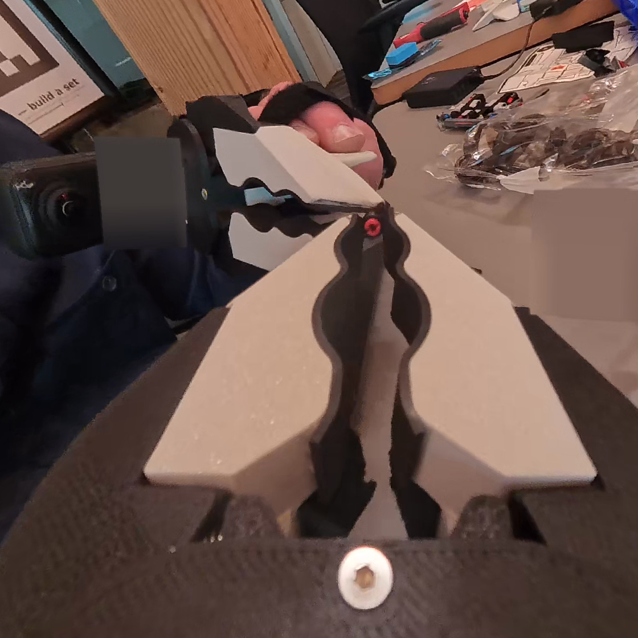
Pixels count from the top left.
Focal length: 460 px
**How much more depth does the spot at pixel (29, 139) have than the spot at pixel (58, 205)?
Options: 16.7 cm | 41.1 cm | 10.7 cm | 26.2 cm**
16.7 cm

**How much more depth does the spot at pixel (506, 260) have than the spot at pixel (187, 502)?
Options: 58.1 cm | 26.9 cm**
26.9 cm

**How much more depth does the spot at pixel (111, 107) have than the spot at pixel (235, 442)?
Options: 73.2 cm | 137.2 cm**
73.2 cm

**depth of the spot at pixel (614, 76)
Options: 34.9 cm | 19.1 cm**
34.9 cm

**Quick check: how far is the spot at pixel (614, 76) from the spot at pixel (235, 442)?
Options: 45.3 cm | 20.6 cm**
45.3 cm

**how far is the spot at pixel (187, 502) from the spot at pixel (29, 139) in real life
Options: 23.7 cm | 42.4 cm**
42.4 cm

